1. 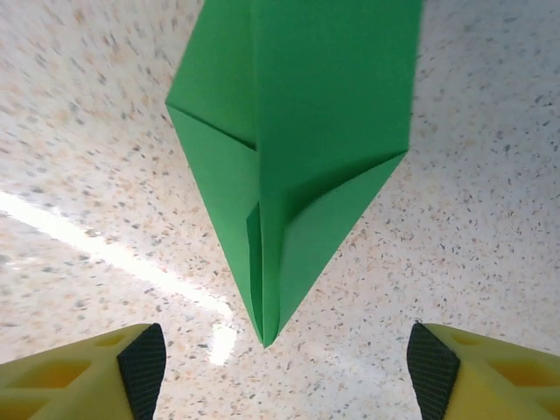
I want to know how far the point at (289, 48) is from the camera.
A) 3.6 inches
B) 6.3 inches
B
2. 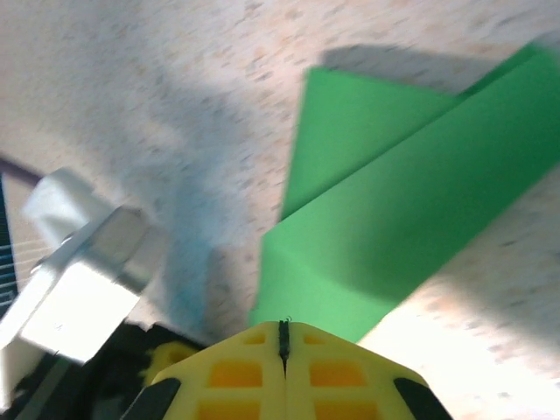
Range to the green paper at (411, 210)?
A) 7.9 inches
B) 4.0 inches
B
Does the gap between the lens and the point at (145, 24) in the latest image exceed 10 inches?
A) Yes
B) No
B
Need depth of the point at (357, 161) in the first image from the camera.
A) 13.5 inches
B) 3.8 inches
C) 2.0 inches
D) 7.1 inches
D
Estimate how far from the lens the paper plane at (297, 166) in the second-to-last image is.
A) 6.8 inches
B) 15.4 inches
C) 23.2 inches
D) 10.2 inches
A
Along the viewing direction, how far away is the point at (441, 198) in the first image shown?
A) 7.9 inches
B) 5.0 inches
A
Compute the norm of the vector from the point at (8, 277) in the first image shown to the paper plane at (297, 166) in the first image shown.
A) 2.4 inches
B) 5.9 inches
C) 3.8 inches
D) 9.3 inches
B
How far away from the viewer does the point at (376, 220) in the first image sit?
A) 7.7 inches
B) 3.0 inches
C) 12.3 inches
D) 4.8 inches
A
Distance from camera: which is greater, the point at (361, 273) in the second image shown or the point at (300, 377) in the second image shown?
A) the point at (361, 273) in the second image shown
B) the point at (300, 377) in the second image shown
A
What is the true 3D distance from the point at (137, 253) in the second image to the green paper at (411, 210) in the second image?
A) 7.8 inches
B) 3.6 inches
B
